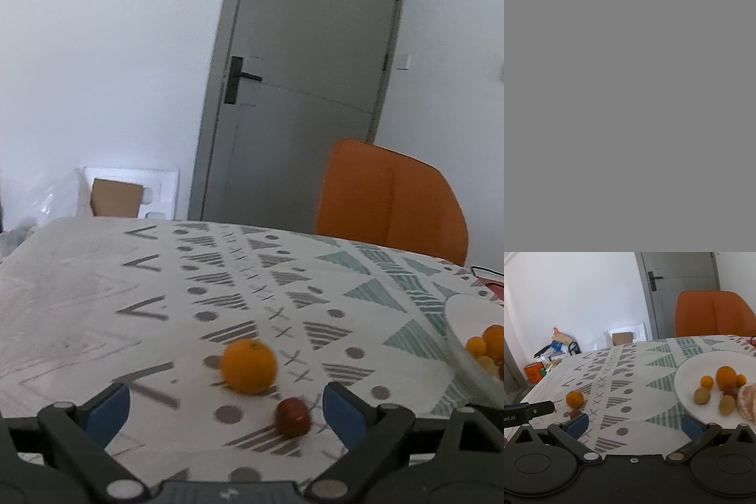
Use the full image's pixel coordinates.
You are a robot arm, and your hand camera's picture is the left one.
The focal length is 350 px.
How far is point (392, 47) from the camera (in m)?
1.271
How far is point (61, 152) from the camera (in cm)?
140.2
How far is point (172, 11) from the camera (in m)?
1.117
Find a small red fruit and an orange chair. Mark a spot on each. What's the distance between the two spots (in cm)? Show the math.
Small red fruit: at (292, 416), depth ≈ 20.1 cm
Orange chair: at (391, 207), depth ≈ 78.8 cm
Gap across the image ≈ 48.6 cm
Depth gap = 78.8 - 20.1 = 58.7 cm
Distance = √(gap across the image² + depth gap²) = √(48.6² + 58.7²) = 76.2 cm
